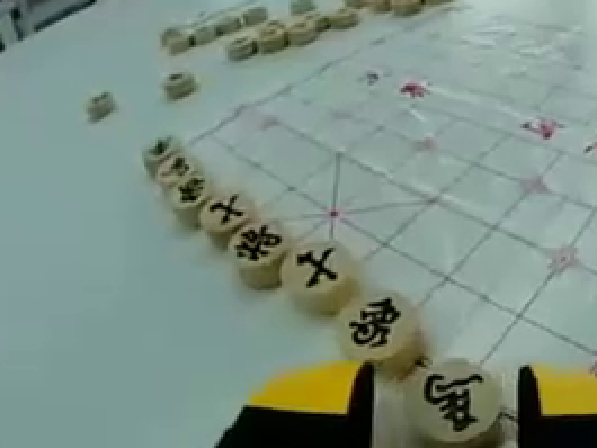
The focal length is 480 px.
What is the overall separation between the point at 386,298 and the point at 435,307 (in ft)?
0.064

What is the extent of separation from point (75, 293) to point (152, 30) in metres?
0.445

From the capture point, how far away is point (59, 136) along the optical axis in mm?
362

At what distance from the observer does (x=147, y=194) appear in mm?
255

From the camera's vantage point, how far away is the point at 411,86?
0.906 feet

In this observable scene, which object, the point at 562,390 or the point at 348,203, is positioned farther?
the point at 348,203

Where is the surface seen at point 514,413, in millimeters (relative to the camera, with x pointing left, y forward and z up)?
(-57, 118, -56)

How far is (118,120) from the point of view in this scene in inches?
13.74

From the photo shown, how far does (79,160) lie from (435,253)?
25.7cm

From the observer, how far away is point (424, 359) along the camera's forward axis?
141mm

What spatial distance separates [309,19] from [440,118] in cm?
21.3

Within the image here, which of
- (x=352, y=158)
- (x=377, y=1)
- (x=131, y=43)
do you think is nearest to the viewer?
(x=352, y=158)

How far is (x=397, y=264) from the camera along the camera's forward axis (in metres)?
0.174

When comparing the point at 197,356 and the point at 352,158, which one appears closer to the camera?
the point at 197,356

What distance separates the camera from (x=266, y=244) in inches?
7.24

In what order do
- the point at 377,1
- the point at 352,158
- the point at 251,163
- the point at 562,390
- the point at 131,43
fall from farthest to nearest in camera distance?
the point at 131,43
the point at 377,1
the point at 251,163
the point at 352,158
the point at 562,390

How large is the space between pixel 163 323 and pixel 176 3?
0.610 meters

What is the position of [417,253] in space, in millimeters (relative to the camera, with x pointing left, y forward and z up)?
(-45, 176, -11)

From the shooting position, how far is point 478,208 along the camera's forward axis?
0.605 feet

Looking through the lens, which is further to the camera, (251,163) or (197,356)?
(251,163)

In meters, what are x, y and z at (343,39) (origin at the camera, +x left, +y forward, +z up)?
(-0.033, 0.366, 0.149)

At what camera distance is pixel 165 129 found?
0.313 meters

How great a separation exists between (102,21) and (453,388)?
79.0 centimetres
